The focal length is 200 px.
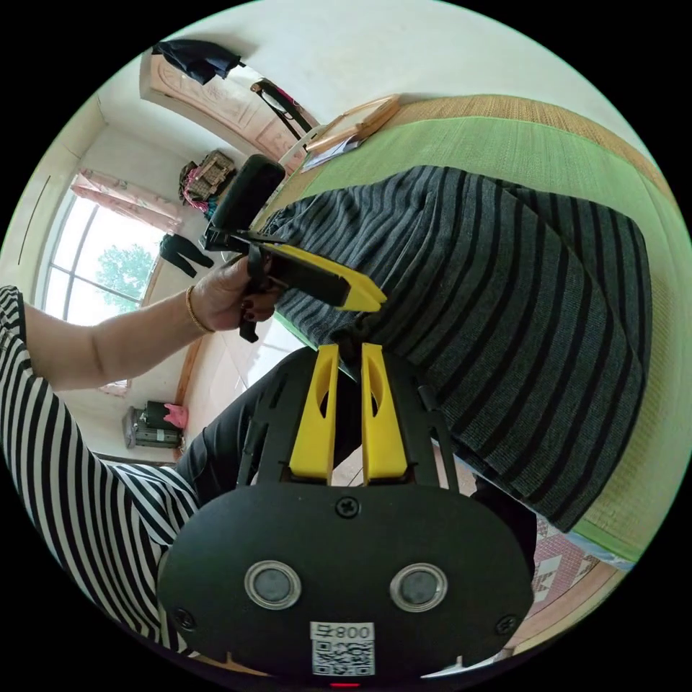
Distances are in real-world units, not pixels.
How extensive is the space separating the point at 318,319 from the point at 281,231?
355mm

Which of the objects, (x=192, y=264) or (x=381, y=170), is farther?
(x=192, y=264)

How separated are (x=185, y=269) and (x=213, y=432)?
3.32 meters

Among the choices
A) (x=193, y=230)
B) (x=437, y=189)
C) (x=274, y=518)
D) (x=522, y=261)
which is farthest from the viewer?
(x=193, y=230)

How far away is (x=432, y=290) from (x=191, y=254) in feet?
11.53

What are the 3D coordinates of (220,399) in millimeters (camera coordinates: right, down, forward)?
(-1385, 492, 1877)

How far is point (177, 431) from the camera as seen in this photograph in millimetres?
2531

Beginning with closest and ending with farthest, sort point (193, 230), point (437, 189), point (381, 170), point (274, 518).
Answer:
1. point (274, 518)
2. point (437, 189)
3. point (381, 170)
4. point (193, 230)

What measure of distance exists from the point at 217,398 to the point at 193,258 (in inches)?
84.67

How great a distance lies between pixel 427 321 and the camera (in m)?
0.21

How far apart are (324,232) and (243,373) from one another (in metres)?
1.61

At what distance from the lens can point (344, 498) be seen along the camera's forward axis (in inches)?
1.85

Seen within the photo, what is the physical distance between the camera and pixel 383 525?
4.1cm

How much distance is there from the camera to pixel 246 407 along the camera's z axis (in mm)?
307

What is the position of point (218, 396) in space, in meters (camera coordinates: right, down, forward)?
(-1.431, 0.471, 1.917)

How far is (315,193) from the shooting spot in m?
0.57

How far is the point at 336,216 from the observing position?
41.4cm

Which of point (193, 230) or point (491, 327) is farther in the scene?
point (193, 230)

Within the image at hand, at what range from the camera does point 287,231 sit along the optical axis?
0.47m

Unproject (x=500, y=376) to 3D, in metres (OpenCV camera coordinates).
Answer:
(0.134, 0.021, 0.152)

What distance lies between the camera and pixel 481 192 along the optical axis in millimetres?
201

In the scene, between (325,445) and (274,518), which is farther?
(325,445)

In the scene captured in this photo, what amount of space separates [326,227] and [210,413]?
95.71 inches
